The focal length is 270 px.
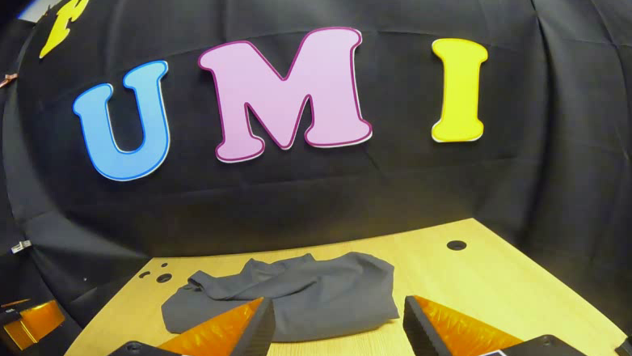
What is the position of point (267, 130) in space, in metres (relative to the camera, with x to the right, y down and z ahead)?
(-0.108, -0.118, 0.554)

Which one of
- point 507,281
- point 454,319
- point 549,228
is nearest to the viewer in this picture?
point 454,319

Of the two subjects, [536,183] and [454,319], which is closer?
[454,319]

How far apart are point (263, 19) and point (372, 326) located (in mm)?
697

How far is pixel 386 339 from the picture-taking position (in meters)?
0.34

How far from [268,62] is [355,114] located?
226 millimetres

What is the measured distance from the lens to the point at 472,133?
1.873 ft

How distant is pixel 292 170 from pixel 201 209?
0.28 m

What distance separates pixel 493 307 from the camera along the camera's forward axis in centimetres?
33.2

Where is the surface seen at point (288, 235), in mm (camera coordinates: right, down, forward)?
(-79, 181, 699)

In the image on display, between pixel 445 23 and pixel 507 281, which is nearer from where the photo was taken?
pixel 507 281

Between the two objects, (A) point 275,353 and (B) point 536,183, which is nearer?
(A) point 275,353

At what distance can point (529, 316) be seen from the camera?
269 mm

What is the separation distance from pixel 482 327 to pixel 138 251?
0.93 meters

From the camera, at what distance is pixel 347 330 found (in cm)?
36.1

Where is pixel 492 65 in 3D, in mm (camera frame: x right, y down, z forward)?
(454, -347, 502)

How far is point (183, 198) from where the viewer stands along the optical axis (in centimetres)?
62.4

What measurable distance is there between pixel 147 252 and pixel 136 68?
2.078 ft

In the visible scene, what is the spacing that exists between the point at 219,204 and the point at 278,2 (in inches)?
22.36

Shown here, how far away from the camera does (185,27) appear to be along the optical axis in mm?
440

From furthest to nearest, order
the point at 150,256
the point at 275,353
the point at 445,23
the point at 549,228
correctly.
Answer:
the point at 150,256 → the point at 549,228 → the point at 445,23 → the point at 275,353

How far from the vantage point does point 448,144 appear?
58.8 centimetres

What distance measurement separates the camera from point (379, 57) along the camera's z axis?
49.7 cm
